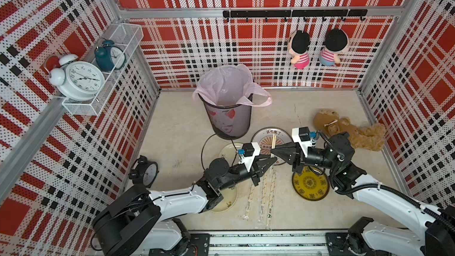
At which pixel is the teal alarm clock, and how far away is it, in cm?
(109, 57), 72.5 cm
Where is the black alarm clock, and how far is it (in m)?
(143, 172), 0.825 m
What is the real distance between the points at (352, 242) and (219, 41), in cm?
95.6
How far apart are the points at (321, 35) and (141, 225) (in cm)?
100.5
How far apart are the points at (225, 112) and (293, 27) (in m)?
0.507
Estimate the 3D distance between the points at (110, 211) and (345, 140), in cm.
58.1
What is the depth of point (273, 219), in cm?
80.6
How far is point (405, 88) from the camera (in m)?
0.940
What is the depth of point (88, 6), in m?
0.763
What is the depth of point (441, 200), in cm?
77.0
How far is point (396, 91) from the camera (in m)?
0.996
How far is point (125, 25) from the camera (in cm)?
90.5
